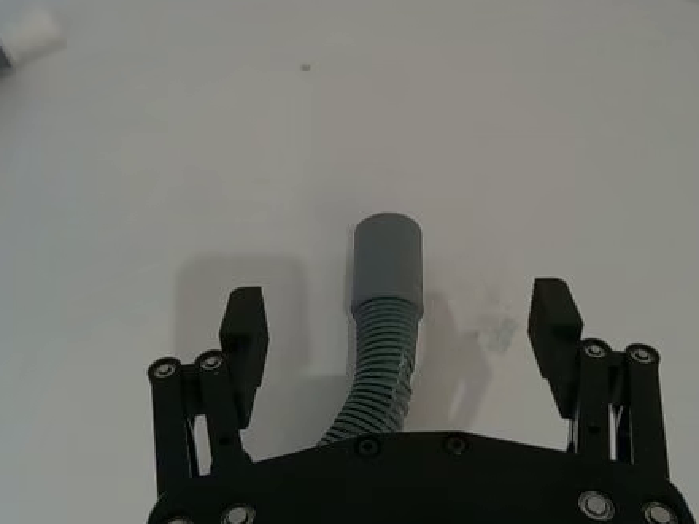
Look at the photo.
| the point at (612, 265) range from camera (cm) | 26 |
| point-to-point distance the point at (485, 378)–the point at (59, 170) (cm) | 20 |
| the point at (143, 5) to the point at (421, 515) dist (cm) | 32 |
| estimated 3D distance, the point at (239, 72) to the point at (104, 219) (cm) | 10 |
| the point at (59, 170) depth estimate (cm) | 27 |
| camera-to-point at (104, 219) distance (cm) | 25 |
